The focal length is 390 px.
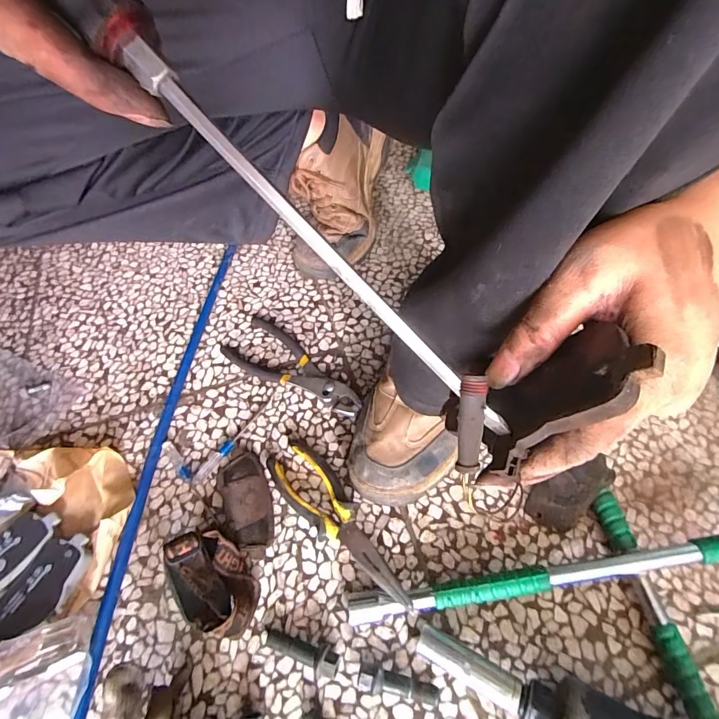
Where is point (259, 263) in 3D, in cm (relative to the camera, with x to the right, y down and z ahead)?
(-14.9, -14.3, 58.8)

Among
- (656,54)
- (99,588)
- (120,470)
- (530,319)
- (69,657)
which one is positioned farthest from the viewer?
(120,470)

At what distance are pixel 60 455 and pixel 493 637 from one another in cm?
45.1

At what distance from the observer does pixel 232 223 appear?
0.49 meters

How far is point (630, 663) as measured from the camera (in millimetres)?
319

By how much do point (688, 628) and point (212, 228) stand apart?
2.037 feet

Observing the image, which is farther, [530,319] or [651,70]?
[530,319]

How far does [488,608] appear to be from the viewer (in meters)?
0.34

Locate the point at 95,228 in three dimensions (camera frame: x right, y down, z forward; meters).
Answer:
(-0.270, -0.135, 0.402)

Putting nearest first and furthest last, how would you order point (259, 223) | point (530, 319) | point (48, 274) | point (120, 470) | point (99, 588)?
point (530, 319), point (99, 588), point (120, 470), point (259, 223), point (48, 274)

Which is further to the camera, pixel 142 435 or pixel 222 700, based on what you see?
pixel 142 435

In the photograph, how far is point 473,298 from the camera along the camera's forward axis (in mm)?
194

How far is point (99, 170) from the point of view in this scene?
34.3cm

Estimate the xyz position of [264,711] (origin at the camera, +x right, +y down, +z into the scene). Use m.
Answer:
(-0.076, 0.282, 0.315)

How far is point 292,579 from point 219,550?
0.07 meters

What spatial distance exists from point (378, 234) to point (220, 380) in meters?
0.32

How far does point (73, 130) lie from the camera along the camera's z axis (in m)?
0.31

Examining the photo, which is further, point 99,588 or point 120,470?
point 120,470

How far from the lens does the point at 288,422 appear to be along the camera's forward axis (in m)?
0.45

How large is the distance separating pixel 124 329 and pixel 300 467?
32.0 cm

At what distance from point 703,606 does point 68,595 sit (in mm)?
557

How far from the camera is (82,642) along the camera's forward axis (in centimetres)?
34.3

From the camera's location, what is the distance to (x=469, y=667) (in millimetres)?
299
